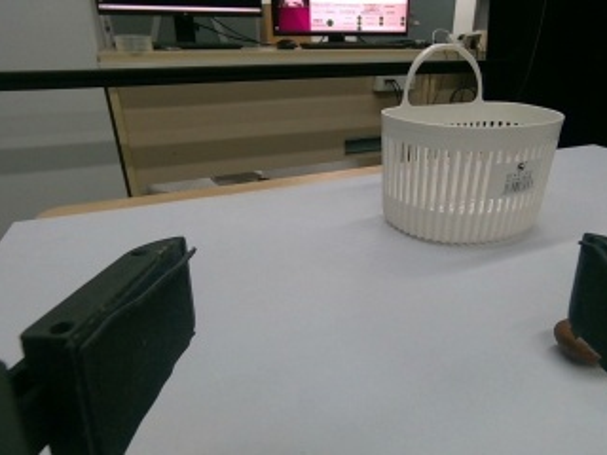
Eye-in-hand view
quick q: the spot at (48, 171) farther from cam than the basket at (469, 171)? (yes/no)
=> Yes.
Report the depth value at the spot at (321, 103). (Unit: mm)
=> 1553 mm.
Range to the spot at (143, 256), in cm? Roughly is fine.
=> 8 cm.
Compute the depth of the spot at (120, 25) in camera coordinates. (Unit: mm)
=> 2000 mm.
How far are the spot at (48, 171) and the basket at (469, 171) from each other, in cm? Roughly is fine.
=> 134 cm.
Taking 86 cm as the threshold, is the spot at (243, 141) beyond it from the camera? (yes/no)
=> Yes.
